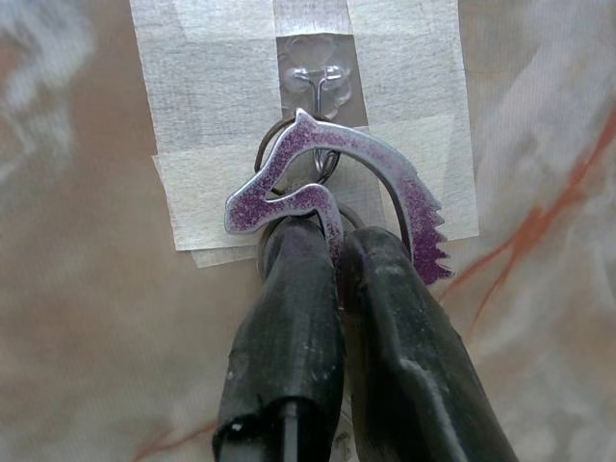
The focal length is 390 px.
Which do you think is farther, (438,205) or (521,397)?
(521,397)

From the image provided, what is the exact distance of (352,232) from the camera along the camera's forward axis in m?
0.102

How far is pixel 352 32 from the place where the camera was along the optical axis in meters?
0.106

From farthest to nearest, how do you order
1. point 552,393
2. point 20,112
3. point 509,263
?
point 552,393, point 509,263, point 20,112

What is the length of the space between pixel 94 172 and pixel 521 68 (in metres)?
0.129

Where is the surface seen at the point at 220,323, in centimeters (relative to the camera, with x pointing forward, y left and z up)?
(11.8, 2.4, -3.1)

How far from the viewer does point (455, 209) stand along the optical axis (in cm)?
12.5

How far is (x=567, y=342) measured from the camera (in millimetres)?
154

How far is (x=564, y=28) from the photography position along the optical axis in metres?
0.118

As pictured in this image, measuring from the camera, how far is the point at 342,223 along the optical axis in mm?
111

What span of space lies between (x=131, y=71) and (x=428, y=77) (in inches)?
3.22

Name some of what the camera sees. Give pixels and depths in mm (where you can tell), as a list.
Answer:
- clear taped hook (314, 71)
- purple horse-head metal keychain (331, 183): 113 mm

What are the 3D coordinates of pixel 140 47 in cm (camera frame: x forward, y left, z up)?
(9.6, 4.0, 4.4)

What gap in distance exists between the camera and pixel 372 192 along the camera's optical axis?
113mm

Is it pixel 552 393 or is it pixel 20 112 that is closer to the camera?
pixel 20 112

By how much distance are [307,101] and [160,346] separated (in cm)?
8.4

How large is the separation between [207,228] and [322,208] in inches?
1.30

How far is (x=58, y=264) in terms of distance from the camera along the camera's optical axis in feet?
0.343
